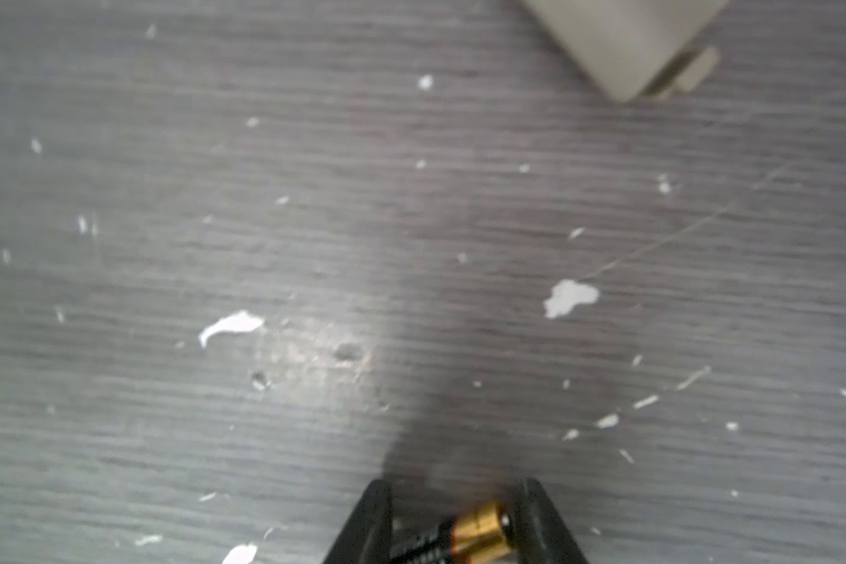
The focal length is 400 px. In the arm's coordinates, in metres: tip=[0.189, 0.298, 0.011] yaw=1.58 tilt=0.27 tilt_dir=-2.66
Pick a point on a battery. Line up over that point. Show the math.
Battery: pixel (483, 535)
Going straight down, the gripper lands at: (452, 491)
Error right in the image ≈ 0.008 m
Error up in the image ≈ -0.006 m
Image right, in the arm's axes = (cos(yaw), sin(yaw)) = (cos(1.58), sin(1.58)) = (-0.009, 1.000)
Image up, in the arm's axes = (-sin(yaw), cos(yaw)) = (-1.000, -0.009)
Move = error right * image right + error up * image up = 0.008 * (-0.009, 1.000) + (-0.006) * (-1.000, -0.009) = (0.006, 0.008) m
Target = tip + move = (0.189, 0.298) + (0.006, 0.008) = (0.195, 0.306) m
Distance to move = sqrt(0.006^2 + 0.008^2) = 0.010 m
Already lined up (within 0.02 m)? 0.010 < 0.02, so yes
